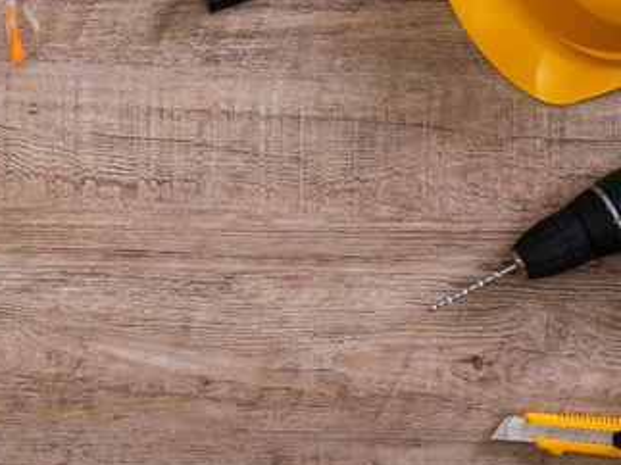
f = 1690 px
Q1. Need depth of the drill bit from the camera. I need it in centimeters. Digits only.
A1. 125

Q2. Looking at this photo, what's the depth of the goggles clear lens (centimeters)? Digits only.
A2. 126

